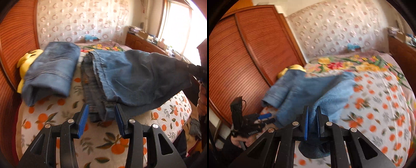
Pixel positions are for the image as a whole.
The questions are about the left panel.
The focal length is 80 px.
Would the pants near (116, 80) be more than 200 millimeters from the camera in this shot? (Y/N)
N
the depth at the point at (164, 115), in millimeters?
Roughly 168 millimeters.
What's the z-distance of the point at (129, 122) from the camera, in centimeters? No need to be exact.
About 7 centimeters from the camera.
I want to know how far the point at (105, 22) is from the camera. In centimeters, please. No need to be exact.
Its depth is about 147 centimeters.
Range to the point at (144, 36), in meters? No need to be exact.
Maybe 1.34 meters.
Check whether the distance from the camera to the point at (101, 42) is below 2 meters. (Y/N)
Y
